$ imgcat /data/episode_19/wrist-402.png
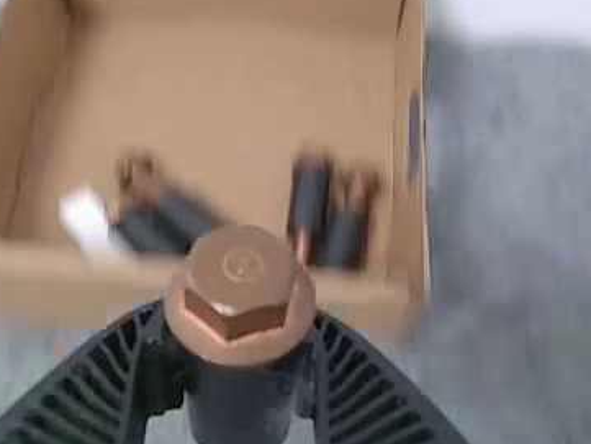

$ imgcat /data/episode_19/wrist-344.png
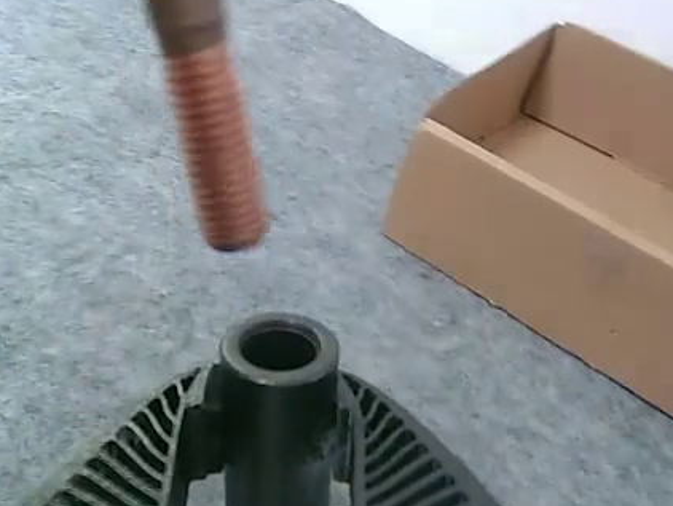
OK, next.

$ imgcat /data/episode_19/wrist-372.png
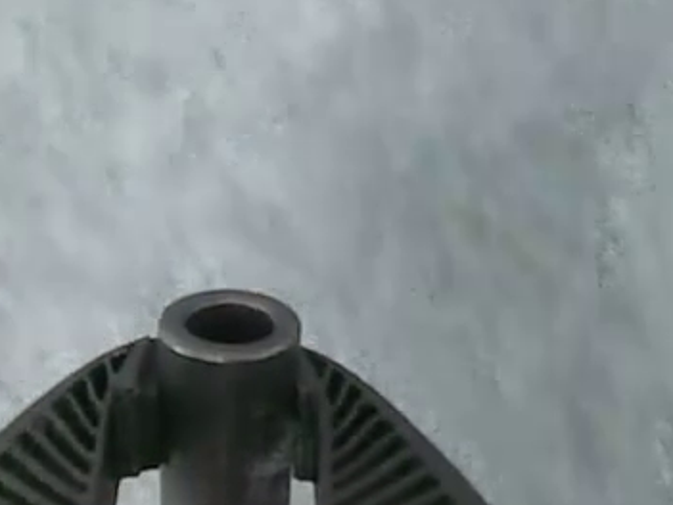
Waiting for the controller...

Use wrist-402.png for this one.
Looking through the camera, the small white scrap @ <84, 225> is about 14.1in away.
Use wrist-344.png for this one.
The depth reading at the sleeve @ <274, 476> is 4.7in.
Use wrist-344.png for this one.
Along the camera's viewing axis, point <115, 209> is 13.1in out.
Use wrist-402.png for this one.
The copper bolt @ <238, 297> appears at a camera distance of 4.1in.
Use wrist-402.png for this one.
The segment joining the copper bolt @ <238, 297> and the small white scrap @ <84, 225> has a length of 10.7in.
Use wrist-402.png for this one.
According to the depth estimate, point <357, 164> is 14.9in from the camera.
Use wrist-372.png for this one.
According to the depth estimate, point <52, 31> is 10.5in from the camera.
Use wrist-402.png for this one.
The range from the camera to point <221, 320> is 4.0in.
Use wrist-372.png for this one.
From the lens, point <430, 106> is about 9.4in away.
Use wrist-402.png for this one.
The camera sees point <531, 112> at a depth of 15.8in.
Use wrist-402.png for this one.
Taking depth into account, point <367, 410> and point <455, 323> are 9.7in apart.
